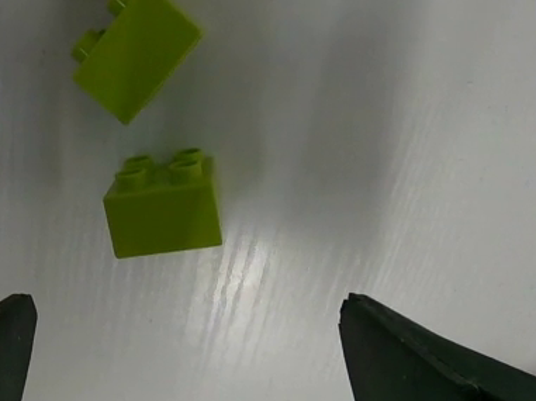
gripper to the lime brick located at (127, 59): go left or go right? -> left
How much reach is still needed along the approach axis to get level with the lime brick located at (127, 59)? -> 4.4 cm
